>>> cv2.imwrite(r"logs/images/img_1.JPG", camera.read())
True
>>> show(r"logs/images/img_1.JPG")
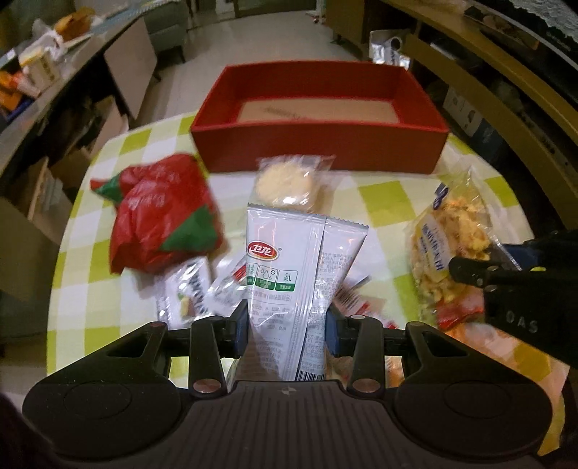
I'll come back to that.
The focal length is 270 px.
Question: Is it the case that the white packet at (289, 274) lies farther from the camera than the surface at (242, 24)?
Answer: no

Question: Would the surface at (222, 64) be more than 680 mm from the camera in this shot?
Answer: yes

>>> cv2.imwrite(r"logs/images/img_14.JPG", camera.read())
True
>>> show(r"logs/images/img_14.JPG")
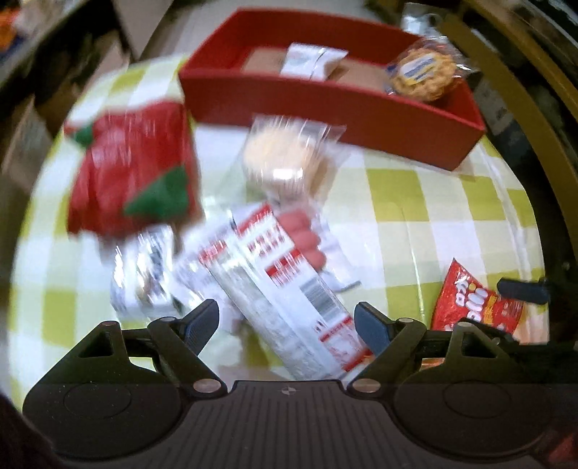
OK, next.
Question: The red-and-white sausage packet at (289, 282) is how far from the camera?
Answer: about 173 mm

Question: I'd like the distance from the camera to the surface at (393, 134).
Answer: about 218 mm

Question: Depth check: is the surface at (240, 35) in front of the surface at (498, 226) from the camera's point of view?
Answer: no

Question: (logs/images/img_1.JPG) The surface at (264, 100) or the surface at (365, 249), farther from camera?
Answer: the surface at (264, 100)

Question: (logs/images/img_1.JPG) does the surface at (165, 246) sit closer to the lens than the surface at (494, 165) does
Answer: yes

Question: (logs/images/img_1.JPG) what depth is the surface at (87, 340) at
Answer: about 219 mm

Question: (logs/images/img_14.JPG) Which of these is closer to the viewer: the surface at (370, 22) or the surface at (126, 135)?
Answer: the surface at (126, 135)

